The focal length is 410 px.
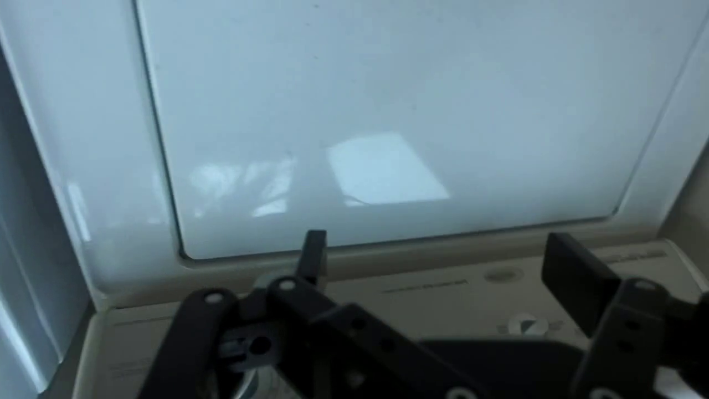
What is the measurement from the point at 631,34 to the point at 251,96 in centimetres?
34.8

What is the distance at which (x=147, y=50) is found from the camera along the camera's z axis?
290 mm

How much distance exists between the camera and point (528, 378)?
84mm

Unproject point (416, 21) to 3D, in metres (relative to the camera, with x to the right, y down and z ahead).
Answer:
(0.047, -0.142, 0.322)

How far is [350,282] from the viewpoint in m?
0.427

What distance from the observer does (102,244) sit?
36.0cm

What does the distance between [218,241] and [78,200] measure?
0.118 m

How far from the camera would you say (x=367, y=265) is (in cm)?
44.7

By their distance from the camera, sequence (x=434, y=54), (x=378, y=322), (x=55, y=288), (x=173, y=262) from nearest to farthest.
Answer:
(x=378, y=322)
(x=434, y=54)
(x=173, y=262)
(x=55, y=288)

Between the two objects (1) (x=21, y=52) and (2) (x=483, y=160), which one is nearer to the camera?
(1) (x=21, y=52)

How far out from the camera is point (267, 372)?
0.367m

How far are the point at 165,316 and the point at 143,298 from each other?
0.036 meters

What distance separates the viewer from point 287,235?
407 mm

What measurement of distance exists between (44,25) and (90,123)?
69mm

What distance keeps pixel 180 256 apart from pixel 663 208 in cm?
57.8

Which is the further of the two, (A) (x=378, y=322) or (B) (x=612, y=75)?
(B) (x=612, y=75)

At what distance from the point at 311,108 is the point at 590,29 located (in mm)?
258

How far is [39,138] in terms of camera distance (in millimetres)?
299

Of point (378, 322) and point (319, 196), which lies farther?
point (319, 196)

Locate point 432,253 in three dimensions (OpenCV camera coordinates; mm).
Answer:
(85, 60, 461)

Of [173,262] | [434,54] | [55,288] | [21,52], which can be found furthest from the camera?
[55,288]

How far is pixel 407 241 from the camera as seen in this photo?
0.453 metres

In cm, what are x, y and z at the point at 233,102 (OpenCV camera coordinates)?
(-9.8, -7.8, 32.3)
